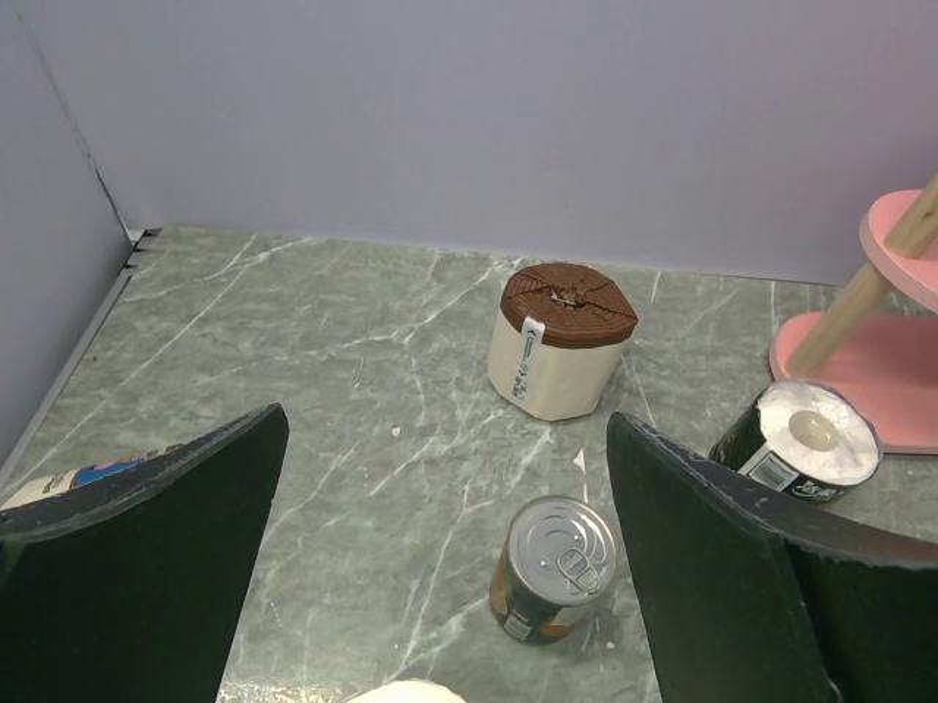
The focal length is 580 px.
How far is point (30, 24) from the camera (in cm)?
52.6
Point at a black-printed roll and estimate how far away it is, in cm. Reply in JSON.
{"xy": [799, 440], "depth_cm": 45.4}
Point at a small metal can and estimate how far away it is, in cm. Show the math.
Pixel: (554, 567)
Opposite edges: (502, 554), (604, 590)
Apparent size = sqrt((604 - 502)^2 + (590 - 554)^2) = 108 px
Actual size: about 6.8 cm
Distance from the camera = focal length * actual size / apparent size = 580 * 6.8 / 108 = 36.5 cm
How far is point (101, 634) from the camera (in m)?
0.08
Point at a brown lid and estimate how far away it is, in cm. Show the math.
Pixel: (584, 311)
Opposite edges: (500, 306), (629, 306)
Apparent size = 629 - 500 = 129 px
Actual size: about 11.8 cm
Distance from the camera = focal length * actual size / apparent size = 580 * 11.8 / 129 = 53.1 cm
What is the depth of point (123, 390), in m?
0.55
